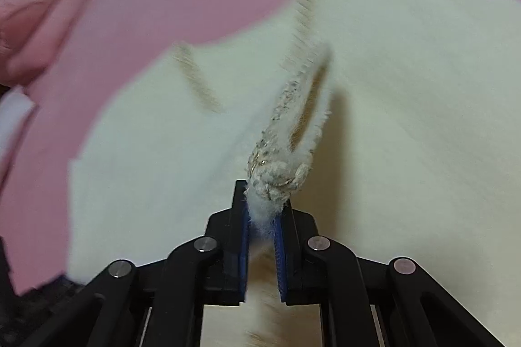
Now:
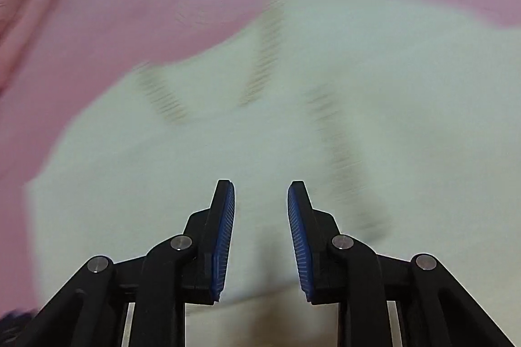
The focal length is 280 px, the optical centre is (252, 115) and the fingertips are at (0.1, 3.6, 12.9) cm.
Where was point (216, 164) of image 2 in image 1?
[243, 154]
